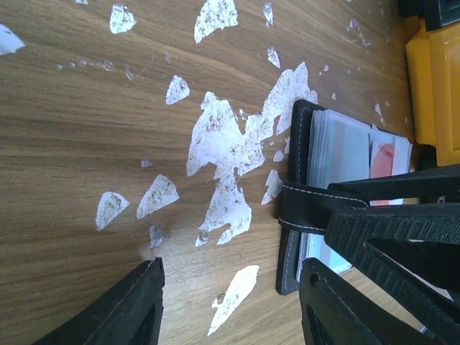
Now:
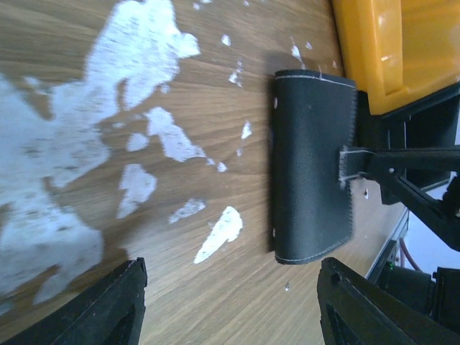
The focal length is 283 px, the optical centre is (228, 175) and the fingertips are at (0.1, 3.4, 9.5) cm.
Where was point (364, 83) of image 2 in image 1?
[432, 138]
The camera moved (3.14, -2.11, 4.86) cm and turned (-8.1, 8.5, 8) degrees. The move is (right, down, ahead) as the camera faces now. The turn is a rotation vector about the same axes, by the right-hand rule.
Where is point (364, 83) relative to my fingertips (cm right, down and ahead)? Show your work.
Match in image 1: (432, 138)
Lens distortion: small
With the camera's turn undone = (432, 138) rotated by (8.1, -8.5, -8) degrees = (370, 77)
Shift in x = 370 - 364 = 6 px, too small to triangulate
Depth by eye ≈ 22.2 cm
Right of the camera = (x - centre x) * depth / focal length = (364 - 228) * 22.2 / 283 = 10.7 cm
Down from the camera = (y - centre y) * depth / focal length = (83 - 175) * 22.2 / 283 = -7.2 cm
From the fingertips = (right, down, depth) - fingertips = (10.7, -7.2, 22.2) - (0.1, 3.4, 9.5) = (10.6, -10.6, 12.7) cm
Between the fingers? no
